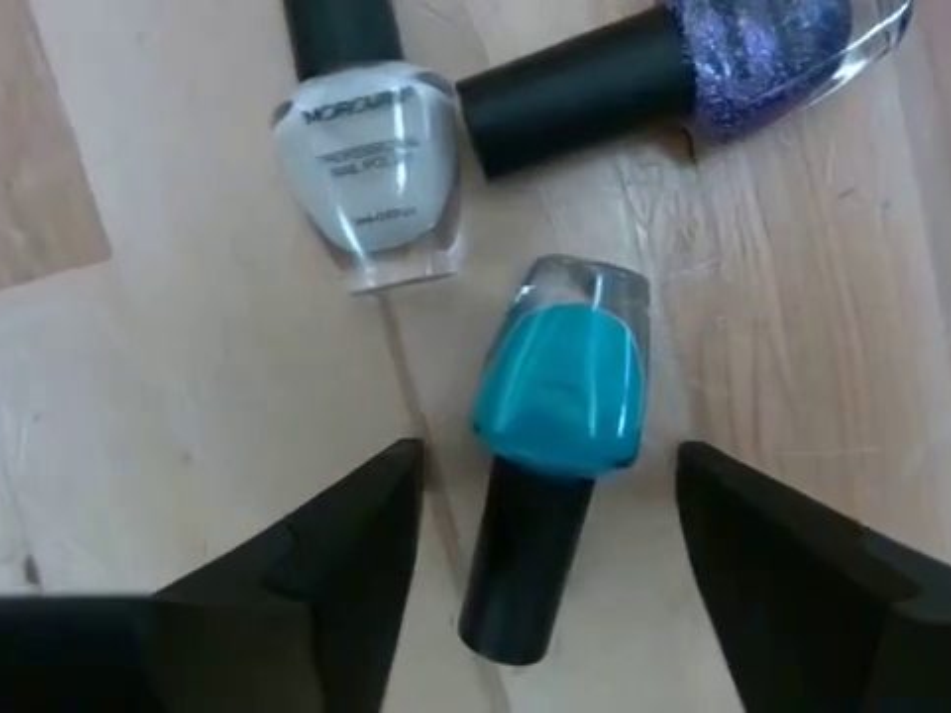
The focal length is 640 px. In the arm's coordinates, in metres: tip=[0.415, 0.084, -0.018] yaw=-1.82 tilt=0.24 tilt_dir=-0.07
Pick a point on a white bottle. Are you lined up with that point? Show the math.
White bottle: pixel (367, 169)
Spot straight below the gripper: (549, 467)
Offset right in the picture ≈ -0.025 m
Offset up in the picture ≈ 0.046 m
Picture right, in the arm's axes = (cos(yaw), sin(yaw)) = (cos(-1.82), sin(-1.82)) = (-0.247, -0.969)
Picture up, in the arm's axes = (-sin(yaw), cos(yaw)) = (0.969, -0.247)
Move = offset right × picture right + offset up × picture up = -0.025 × (-0.247, -0.969) + 0.046 × (0.969, -0.247) = (0.051, 0.013) m
Goal = tip + move = (0.415, 0.084) + (0.051, 0.013) = (0.466, 0.097) m
Length of the move = √(0.051² + 0.013²) = 0.053 m
Lined up (within 0.02 m)? 0.053 ≥ 0.02, so no
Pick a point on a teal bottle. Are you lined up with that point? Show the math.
Teal bottle: pixel (553, 420)
Spot straight below the gripper: (549, 467)
Offset right in the picture ≈ 0.000 m
Offset up in the picture ≈ 0.013 m
Picture right, in the arm's axes = (cos(yaw), sin(yaw)) = (cos(-1.82), sin(-1.82)) = (-0.247, -0.969)
Picture up, in the arm's axes = (-sin(yaw), cos(yaw)) = (0.969, -0.247)
Move = offset right × picture right + offset up × picture up = 0.000 × (-0.247, -0.969) + 0.013 × (0.969, -0.247) = (0.013, -0.003) m
Goal = tip + move = (0.415, 0.084) + (0.013, -0.003) = (0.428, 0.081) m
Length of the move = √(0.013² + (-0.003)²) = 0.013 m
Lined up (within 0.02 m)? 0.013 < 0.02, so yes
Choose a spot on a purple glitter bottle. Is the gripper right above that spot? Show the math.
Purple glitter bottle: pixel (757, 48)
Spot straight below the gripper: (549, 467)
Offset right in the picture ≈ 0.026 m
Offset up in the picture ≈ 0.062 m
Picture right, in the arm's axes = (cos(yaw), sin(yaw)) = (cos(-1.82), sin(-1.82)) = (-0.247, -0.969)
Picture up, in the arm's axes = (-sin(yaw), cos(yaw)) = (0.969, -0.247)
Move = offset right × picture right + offset up × picture up = 0.026 × (-0.247, -0.969) + 0.062 × (0.969, -0.247) = (0.054, -0.041) m
Goal = tip + move = (0.415, 0.084) + (0.054, -0.041) = (0.469, 0.043) m
Length of the move = √(0.054² + (-0.041)²) = 0.068 m
Lined up (within 0.02 m)? 0.068 ≥ 0.02, so no
